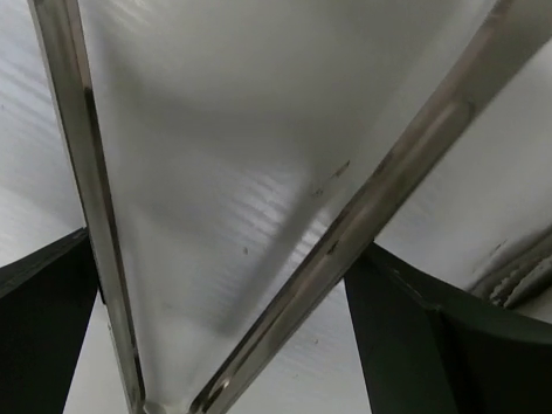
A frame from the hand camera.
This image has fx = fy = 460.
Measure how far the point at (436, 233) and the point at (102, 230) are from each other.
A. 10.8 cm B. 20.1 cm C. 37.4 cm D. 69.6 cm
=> A.
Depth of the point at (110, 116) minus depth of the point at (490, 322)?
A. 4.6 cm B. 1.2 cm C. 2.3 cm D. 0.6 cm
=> A.
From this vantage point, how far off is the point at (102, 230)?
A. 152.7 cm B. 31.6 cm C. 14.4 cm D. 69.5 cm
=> C.
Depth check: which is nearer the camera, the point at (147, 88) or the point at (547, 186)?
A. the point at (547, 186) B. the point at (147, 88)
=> B.
